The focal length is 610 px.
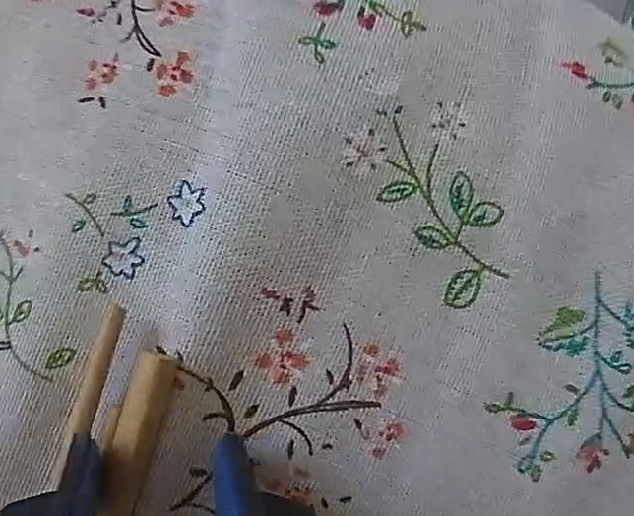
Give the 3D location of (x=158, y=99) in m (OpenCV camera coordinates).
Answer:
(-0.035, -0.036, 0.132)

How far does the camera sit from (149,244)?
12.8 cm

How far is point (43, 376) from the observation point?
0.404ft

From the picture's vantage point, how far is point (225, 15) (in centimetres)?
13.4

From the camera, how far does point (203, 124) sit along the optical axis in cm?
13.1

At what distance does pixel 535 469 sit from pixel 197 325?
0.267 feet

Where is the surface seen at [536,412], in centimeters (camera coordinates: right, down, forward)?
(5.0, 3.2, 12.5)

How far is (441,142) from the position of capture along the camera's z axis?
131mm

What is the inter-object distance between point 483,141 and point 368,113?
0.087ft

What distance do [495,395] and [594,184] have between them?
0.173 feet

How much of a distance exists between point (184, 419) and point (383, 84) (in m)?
0.085

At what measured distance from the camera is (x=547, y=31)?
13.6 cm

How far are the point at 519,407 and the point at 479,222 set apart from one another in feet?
0.132

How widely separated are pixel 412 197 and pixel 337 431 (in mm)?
52

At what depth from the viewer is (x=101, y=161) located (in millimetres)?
130

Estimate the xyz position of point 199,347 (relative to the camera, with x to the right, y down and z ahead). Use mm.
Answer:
(-24, 19, 125)

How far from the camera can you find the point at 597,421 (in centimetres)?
12.4

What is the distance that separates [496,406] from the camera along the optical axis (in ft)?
0.411
